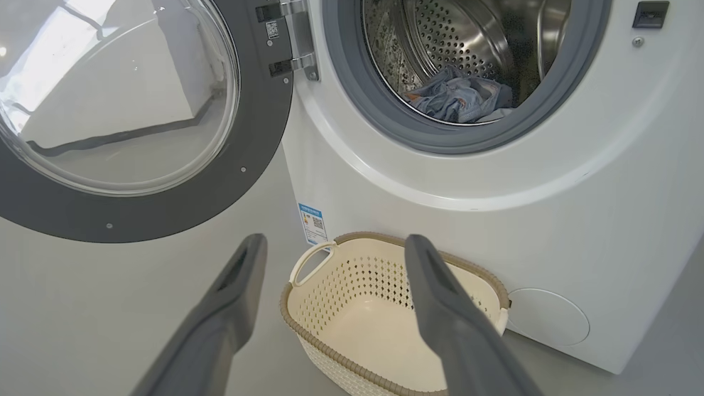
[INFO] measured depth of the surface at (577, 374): 0.494 m
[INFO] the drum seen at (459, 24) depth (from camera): 0.659 m
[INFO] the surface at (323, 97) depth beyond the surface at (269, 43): 0.076 m
